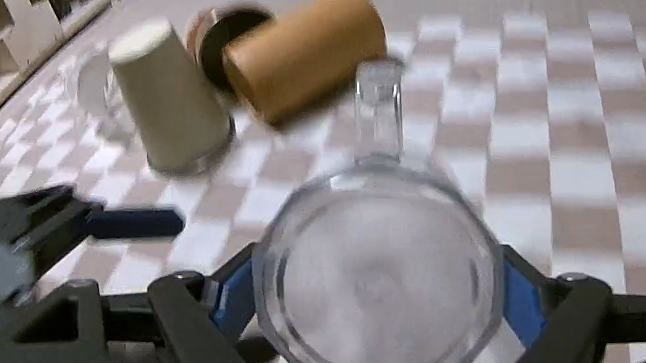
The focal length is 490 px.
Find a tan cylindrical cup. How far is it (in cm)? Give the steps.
Position in the image: (301, 54)
Edge pixels: (284, 16), (330, 90)
Size in pixels = sqrt((330 - 284)**2 + (90 - 16)**2) = 87 px
Real size ~ 6.8 cm
Depth = focal length * real size / size in pixels = 490 * 6.8 / 87 = 38.3 cm
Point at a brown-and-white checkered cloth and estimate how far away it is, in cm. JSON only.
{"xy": [601, 146], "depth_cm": 28.9}
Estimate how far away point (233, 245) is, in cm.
28.8
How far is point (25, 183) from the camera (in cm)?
38.7
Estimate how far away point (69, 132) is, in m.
0.439
